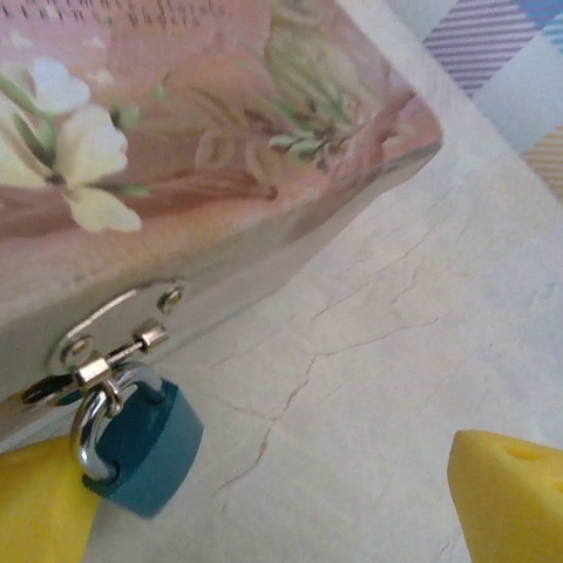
The padlock at (148, 452) would vanish from the frame earliest under a pan in which direction, right or left?
right

If the padlock at (148, 452) must end up exactly halfway across the photo, which way does it travel, left or right?
right

Sweeping your eyes across from the right edge, would the tin box at (136, 176) be seen after or before the midpoint?
after

